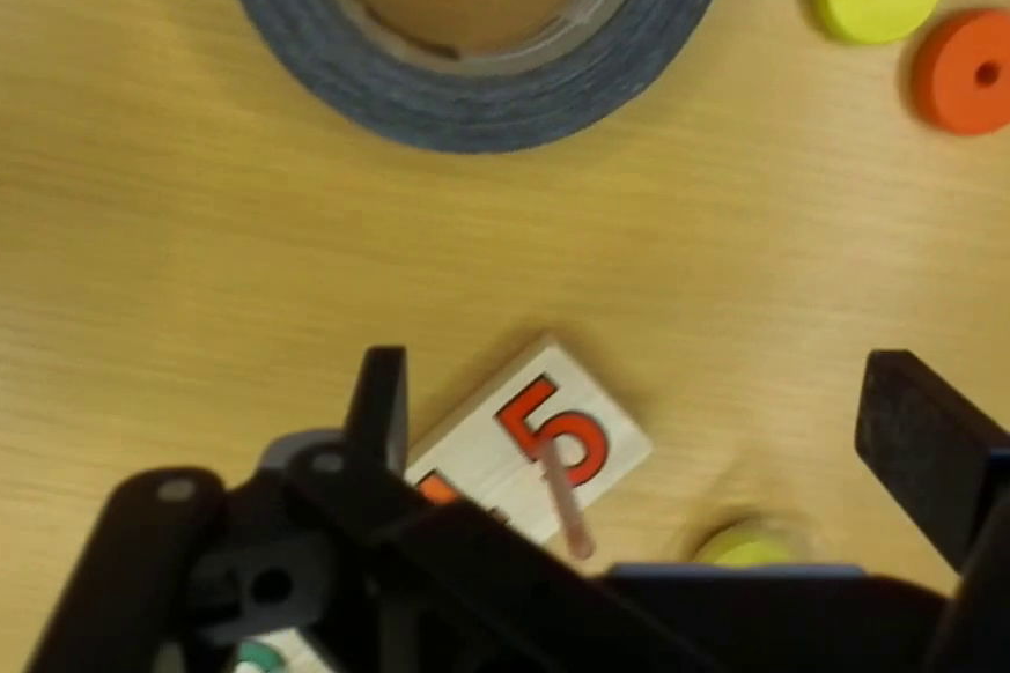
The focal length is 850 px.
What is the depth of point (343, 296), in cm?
26.9
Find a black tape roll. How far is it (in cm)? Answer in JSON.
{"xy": [450, 102], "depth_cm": 20.5}
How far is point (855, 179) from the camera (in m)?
0.27
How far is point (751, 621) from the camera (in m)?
0.09
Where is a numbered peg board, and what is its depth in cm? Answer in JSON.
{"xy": [543, 402], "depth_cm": 27.3}
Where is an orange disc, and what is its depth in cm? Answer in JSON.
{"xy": [979, 61], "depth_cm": 25.0}
